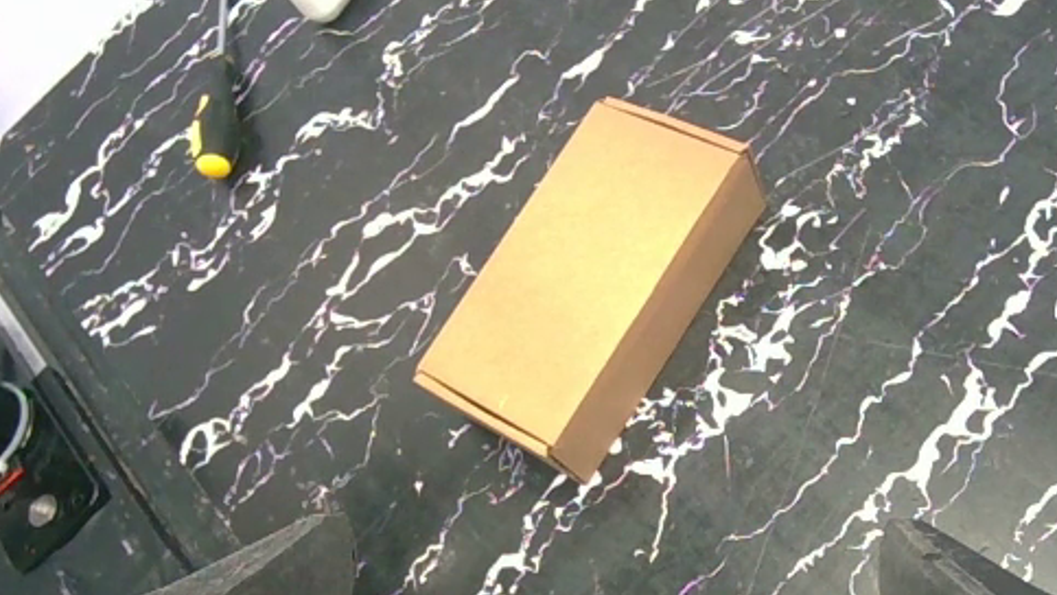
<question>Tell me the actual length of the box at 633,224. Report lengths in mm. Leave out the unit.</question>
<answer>183</answer>
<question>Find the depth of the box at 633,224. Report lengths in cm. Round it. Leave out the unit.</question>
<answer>47</answer>
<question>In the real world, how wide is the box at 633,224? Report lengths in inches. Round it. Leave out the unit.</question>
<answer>4</answer>
